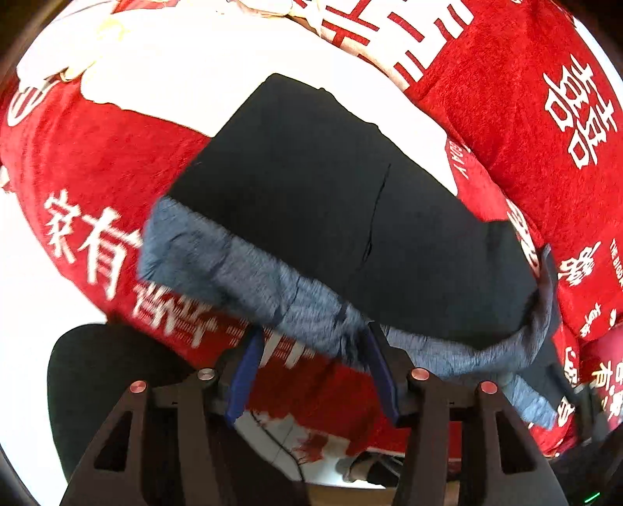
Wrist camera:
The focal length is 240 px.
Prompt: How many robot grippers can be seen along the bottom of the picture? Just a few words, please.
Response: Two grippers

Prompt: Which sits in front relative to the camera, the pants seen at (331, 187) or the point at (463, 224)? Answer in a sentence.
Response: The pants seen at (331, 187) are nearer the lens.

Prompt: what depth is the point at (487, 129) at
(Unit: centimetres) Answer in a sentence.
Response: The depth is 32.3 cm.

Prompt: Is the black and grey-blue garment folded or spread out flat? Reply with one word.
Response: Folded

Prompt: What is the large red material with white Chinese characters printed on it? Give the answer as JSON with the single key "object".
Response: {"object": "blanket"}

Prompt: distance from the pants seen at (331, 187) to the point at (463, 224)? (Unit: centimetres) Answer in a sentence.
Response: They're about 14.3 cm apart.

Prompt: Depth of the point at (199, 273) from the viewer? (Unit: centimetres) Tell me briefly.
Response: Roughly 11.2 cm from the viewpoint.

